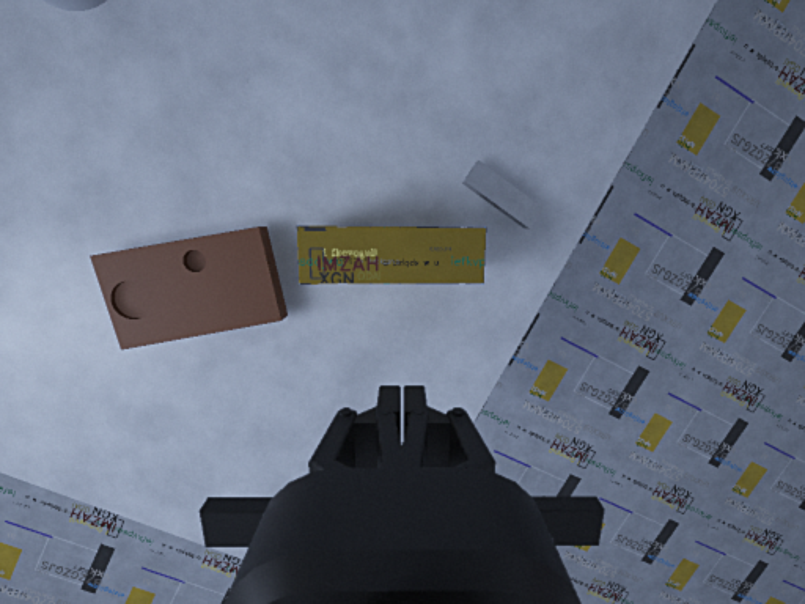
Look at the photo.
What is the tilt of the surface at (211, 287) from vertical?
about 90 degrees
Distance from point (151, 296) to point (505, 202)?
about 0.332 m
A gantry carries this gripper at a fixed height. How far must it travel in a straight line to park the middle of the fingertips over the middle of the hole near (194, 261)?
about 0.178 m
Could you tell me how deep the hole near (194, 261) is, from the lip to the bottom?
about 0.007 m
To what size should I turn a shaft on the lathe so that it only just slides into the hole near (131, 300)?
about 0.035 m
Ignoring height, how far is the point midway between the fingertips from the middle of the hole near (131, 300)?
about 0.228 m
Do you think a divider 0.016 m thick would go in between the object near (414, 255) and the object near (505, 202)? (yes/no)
yes
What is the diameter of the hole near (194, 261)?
about 0.020 m
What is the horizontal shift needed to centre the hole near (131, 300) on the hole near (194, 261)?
about 0.067 m
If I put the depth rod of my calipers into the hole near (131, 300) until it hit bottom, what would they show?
about 0.005 m
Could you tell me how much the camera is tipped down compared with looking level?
about 79 degrees
